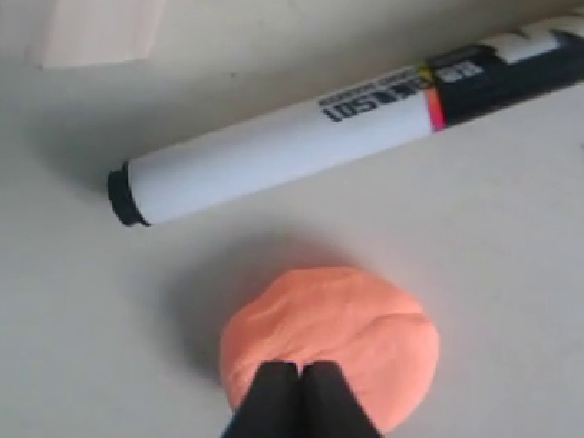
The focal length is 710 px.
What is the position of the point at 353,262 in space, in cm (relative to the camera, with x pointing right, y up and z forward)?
(1.4, -1.0, 16.5)

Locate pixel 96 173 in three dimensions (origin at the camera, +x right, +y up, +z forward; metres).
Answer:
(-0.045, 0.011, 0.164)

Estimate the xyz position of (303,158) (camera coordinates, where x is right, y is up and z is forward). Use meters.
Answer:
(0.002, 0.013, 0.147)

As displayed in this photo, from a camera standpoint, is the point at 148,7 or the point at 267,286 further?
the point at 267,286

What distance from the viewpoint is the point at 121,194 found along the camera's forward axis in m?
0.151

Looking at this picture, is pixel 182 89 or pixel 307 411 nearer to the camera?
pixel 307 411

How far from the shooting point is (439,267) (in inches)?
6.46

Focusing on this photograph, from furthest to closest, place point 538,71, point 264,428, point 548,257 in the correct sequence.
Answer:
point 548,257 > point 538,71 > point 264,428

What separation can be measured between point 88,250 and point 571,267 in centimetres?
11.3

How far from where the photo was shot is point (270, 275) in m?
0.167

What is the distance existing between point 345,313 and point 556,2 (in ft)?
0.258

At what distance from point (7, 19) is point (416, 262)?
0.102 meters

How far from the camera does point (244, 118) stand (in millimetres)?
159

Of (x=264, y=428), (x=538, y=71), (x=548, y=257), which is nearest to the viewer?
(x=264, y=428)

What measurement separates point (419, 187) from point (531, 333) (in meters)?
0.044

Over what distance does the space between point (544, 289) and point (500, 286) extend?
10mm

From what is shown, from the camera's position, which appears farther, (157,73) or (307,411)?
(157,73)

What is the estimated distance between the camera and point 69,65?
109mm

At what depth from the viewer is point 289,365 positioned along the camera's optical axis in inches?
4.54

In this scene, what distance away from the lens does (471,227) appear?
6.35 inches

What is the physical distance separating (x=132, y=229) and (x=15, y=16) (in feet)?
0.247

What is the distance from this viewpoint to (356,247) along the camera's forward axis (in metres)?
0.164

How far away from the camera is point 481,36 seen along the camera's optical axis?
0.151 m
